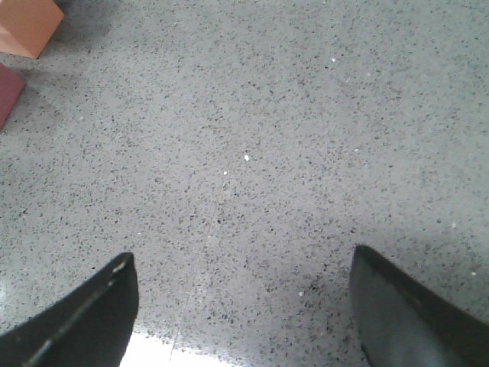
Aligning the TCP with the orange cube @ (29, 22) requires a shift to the left.
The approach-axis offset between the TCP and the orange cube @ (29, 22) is 0.302 metres.
